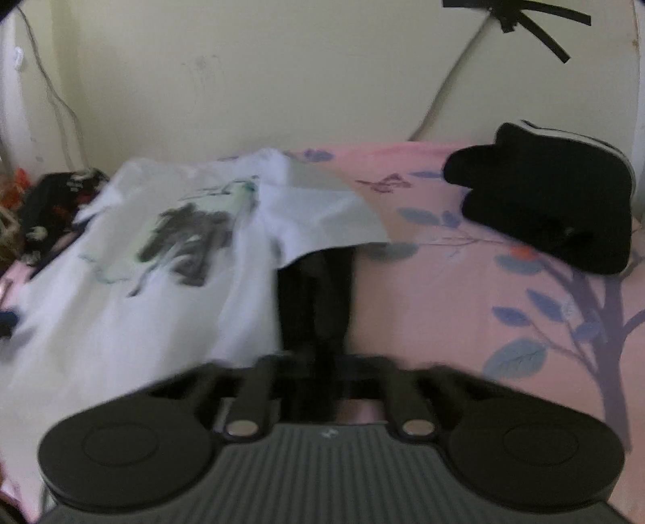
Assess if the surface at x=485, y=75 is at a larger distance from the camera than the surface at x=370, y=377. Format: JSON
Answer:
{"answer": true}
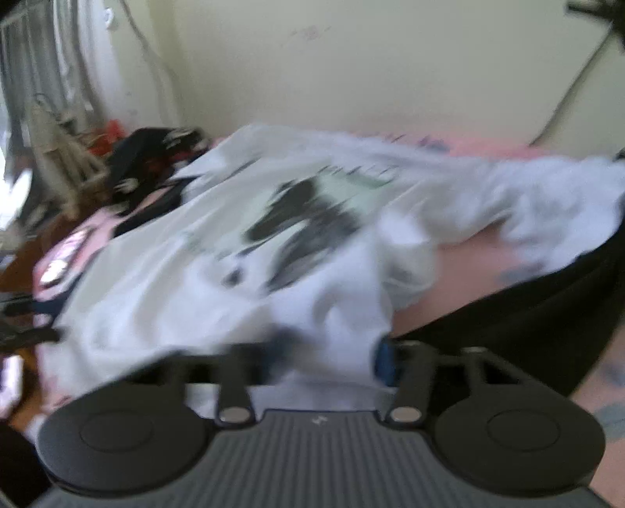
Assess if the surface at x=314, y=103 is at a larger distance from the camera than the surface at x=292, y=143. Format: JSON
Answer:
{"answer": true}
